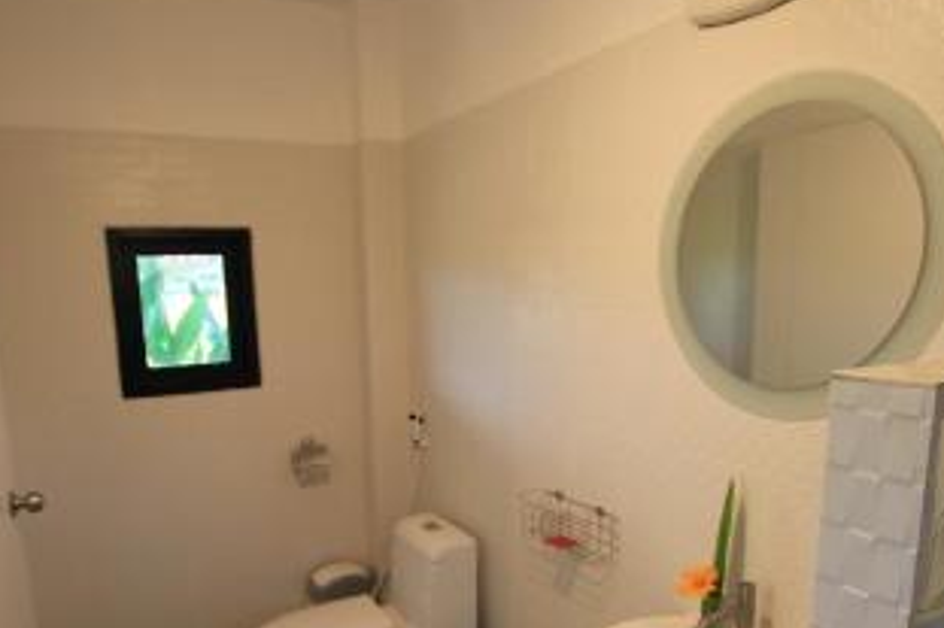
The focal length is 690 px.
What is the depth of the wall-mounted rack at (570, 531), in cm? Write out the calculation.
Edge pixels: (523, 508), (618, 540)
Actual span ≈ 27.3 cm
Span in pixels = √((618 − 523)² + (540 − 508)²) = 100 px
Depth = focal length × actual span ÷ span in pixels = 690 × 27.3 ÷ 100 = 188.4 cm
